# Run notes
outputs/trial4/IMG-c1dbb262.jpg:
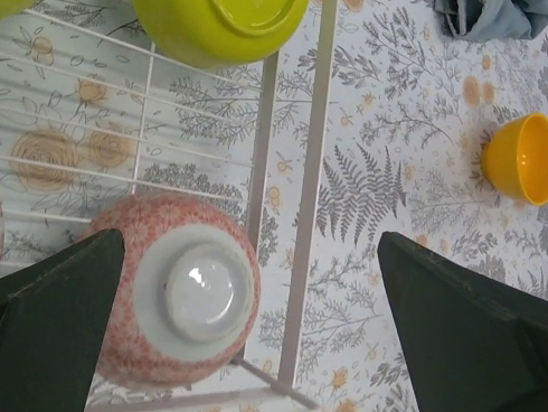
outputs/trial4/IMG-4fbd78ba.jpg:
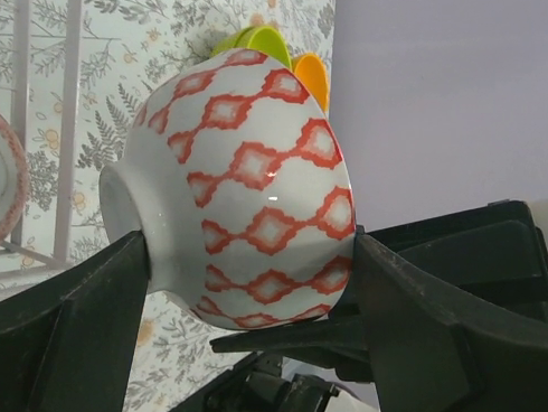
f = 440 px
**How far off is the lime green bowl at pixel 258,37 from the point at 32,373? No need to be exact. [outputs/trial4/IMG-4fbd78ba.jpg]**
471 millimetres

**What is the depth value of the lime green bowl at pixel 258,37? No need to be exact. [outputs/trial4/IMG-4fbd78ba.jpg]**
487 millimetres

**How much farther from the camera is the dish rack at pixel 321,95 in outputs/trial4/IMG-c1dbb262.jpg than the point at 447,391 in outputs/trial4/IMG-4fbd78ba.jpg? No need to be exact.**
188 millimetres

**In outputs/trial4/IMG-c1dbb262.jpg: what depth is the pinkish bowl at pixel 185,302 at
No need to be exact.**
209 millimetres

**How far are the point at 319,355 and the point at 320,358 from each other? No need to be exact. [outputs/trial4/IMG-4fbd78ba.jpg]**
4 millimetres

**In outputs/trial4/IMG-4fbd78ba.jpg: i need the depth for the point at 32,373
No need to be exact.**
69 millimetres

